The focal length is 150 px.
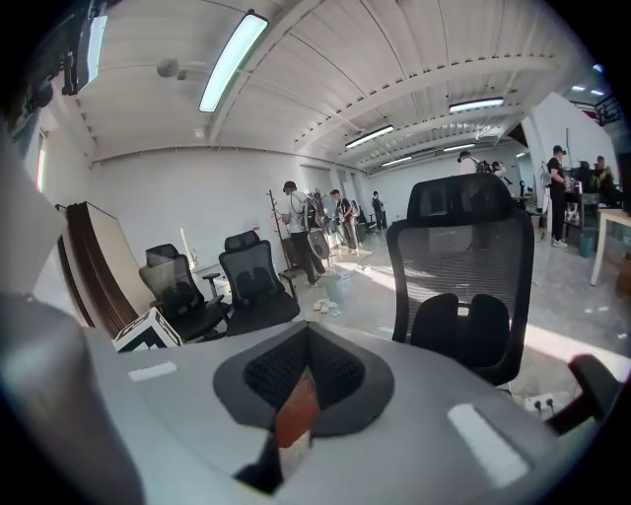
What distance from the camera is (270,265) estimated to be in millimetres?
1451

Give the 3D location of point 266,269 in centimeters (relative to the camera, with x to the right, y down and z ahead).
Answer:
(-43.4, 20.9, 142.5)

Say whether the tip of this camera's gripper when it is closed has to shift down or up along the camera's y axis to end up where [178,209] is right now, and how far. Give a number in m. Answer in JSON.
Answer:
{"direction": "up", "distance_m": 0.681}

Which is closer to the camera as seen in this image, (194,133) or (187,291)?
(187,291)

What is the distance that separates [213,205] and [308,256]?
6.199ft

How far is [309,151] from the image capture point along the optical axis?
368.0cm

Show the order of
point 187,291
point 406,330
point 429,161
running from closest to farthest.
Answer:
point 406,330
point 187,291
point 429,161

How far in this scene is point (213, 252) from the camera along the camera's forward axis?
227.4 centimetres

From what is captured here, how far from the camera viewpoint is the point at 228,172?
8.039 ft

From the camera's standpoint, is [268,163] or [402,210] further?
[402,210]

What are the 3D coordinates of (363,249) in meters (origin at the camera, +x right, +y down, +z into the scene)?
(1.352, 0.011, 3.709)

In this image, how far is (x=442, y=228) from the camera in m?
0.409

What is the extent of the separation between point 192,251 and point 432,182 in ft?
9.372

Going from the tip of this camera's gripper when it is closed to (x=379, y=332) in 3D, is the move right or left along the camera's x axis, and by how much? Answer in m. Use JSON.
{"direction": "right", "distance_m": 0.581}

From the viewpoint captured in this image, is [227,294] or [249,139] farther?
[249,139]

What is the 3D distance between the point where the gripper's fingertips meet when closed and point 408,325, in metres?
0.505

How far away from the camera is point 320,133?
273.6 cm

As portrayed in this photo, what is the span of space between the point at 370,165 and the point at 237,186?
15.314 feet

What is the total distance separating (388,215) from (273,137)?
4.479 m

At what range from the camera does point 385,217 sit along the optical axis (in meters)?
5.171

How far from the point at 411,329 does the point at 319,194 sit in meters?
4.014

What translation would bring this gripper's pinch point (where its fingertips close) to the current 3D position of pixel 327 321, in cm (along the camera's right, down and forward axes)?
(18.1, 68.7, 131.9)

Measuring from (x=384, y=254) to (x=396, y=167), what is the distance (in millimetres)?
4018

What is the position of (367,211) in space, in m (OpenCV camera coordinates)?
(2.125, -1.396, 5.317)

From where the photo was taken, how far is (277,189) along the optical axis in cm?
316.6

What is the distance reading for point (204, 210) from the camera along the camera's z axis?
2188 mm

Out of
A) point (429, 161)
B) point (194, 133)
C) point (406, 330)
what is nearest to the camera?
point (406, 330)
